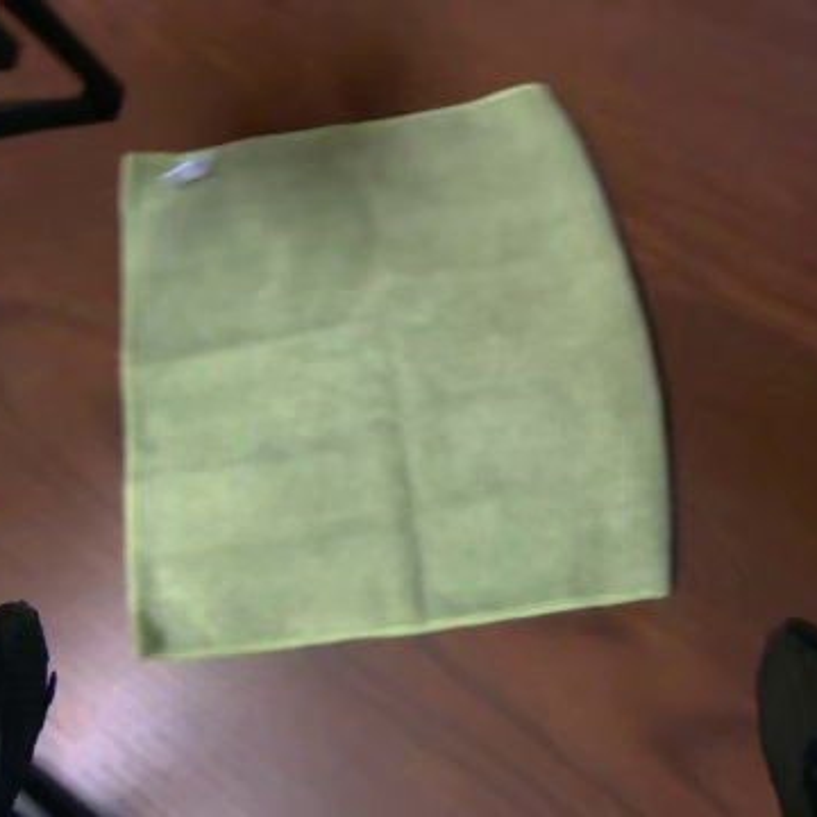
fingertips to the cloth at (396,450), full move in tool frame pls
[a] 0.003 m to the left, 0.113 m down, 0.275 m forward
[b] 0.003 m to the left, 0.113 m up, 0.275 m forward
[a]
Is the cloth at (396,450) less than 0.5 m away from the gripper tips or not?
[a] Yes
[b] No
[a]
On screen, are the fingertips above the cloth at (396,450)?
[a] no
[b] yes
[a]
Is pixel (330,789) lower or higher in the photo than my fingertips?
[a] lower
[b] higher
[a]
